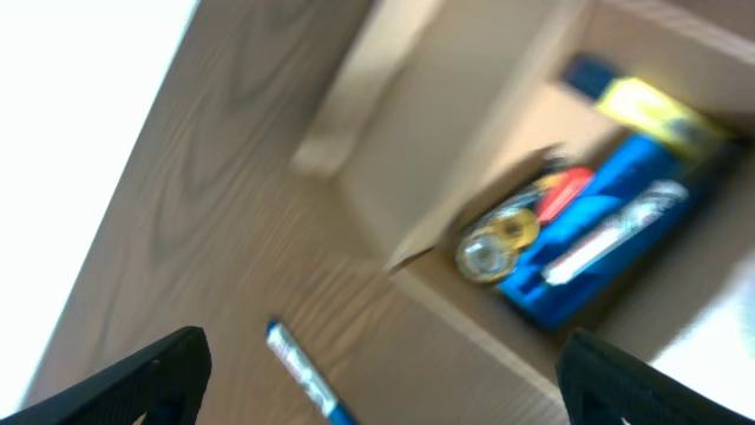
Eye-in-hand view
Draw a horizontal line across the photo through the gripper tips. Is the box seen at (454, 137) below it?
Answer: no
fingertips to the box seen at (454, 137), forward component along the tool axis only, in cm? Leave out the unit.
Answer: 15.6
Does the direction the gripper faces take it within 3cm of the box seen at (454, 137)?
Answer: no
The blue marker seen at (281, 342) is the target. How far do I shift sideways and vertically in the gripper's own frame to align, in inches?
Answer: left: 3.8, then down: 8.1
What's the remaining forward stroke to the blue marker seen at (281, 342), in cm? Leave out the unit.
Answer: 20.8
